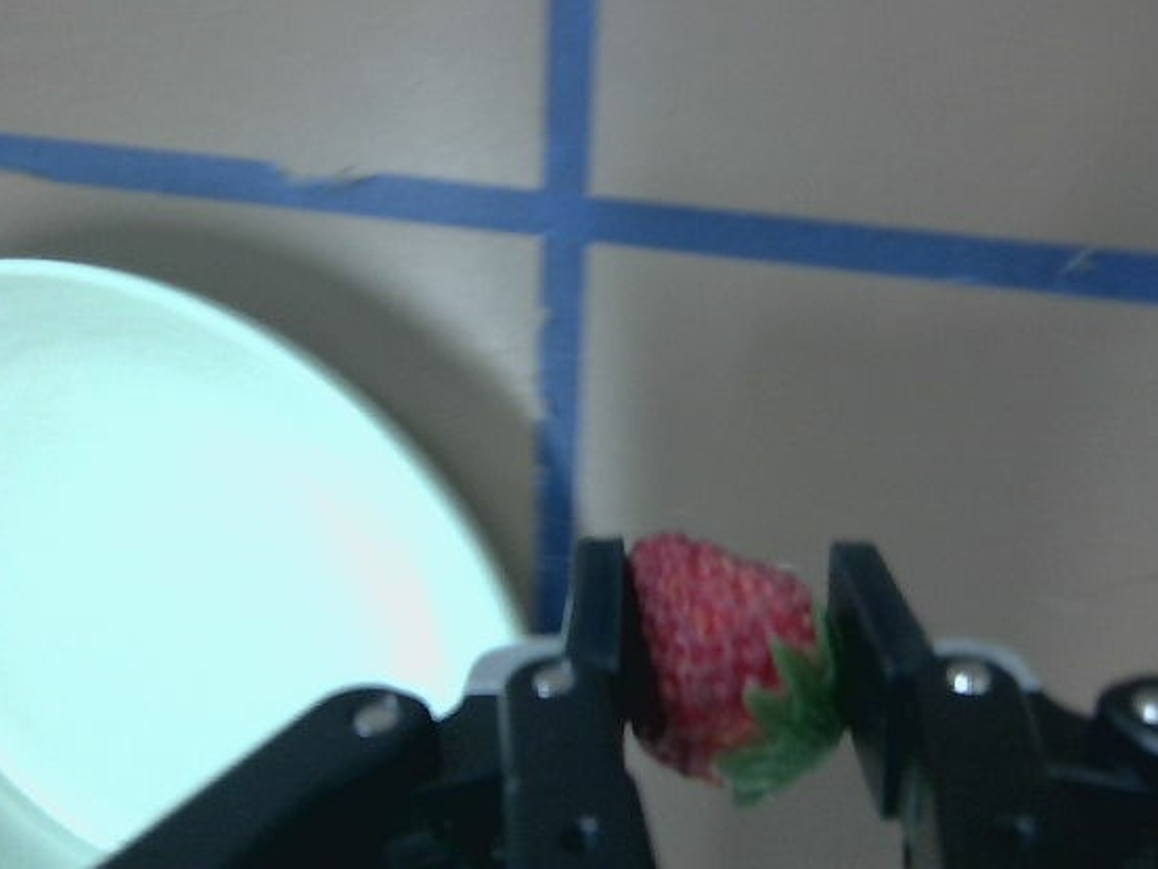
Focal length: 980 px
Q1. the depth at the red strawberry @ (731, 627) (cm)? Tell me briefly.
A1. The camera is separated from the red strawberry @ (731, 627) by 12.6 cm.

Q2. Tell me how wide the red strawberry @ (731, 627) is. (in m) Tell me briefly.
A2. The width of the red strawberry @ (731, 627) is 0.024 m.

